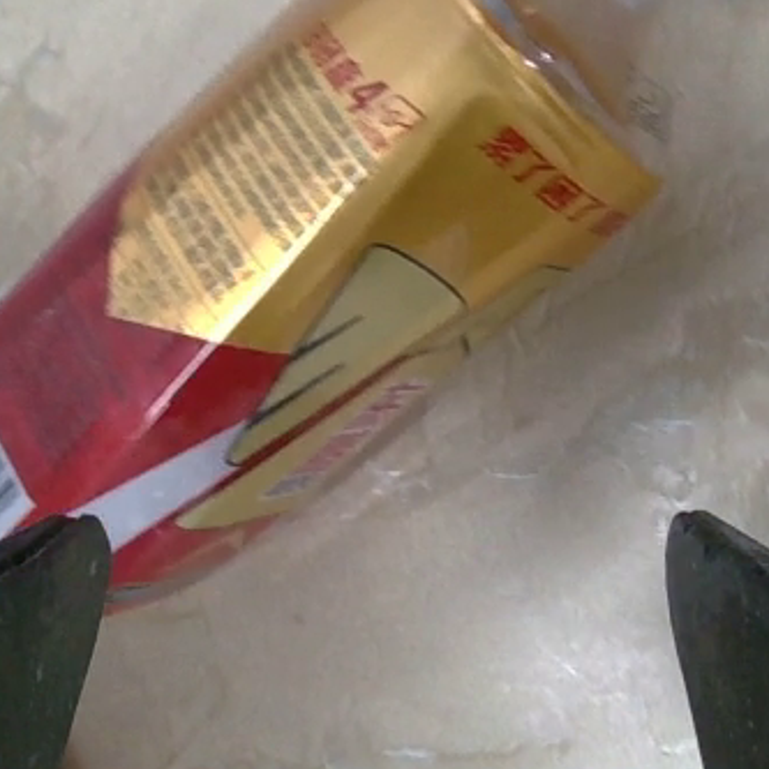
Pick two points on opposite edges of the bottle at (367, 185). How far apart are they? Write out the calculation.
Physical size ≈ 6.1 cm
Endpoints: (242, 56), (503, 324)
Size in the image = √((503 - 242)² + (324 - 56)²) = 374 px
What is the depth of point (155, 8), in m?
0.248
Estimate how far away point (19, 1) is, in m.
0.269
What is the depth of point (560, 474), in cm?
20.4
